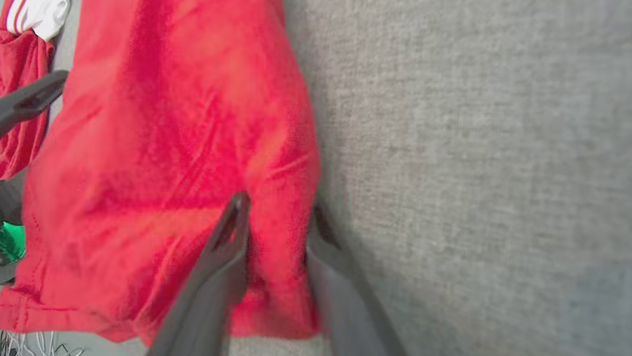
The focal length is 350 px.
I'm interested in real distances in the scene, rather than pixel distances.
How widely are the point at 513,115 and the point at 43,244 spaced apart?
0.564ft

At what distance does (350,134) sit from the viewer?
9.1cm

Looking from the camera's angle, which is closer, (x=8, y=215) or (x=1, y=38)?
(x=8, y=215)

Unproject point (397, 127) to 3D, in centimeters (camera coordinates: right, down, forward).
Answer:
(1.9, -1.2, 8.4)

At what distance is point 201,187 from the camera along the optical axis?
0.09 m

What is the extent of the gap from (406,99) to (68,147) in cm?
10.6

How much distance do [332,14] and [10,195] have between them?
0.19 meters

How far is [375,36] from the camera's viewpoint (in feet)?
0.29

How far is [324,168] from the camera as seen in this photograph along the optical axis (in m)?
0.10

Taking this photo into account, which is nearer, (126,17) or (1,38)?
(126,17)

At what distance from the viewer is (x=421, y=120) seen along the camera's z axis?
8.1 centimetres

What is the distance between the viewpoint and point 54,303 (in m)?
0.12

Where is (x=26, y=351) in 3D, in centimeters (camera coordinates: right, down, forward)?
(-87.3, 53.3, 91.3)

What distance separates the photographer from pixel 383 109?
0.283 feet

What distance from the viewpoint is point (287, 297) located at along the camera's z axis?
7.9 cm

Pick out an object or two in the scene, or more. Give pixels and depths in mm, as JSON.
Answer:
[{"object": "cloth", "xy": [165, 97], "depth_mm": 93}]

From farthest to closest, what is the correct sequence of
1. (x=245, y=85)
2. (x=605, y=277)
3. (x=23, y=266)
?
(x=23, y=266) → (x=245, y=85) → (x=605, y=277)
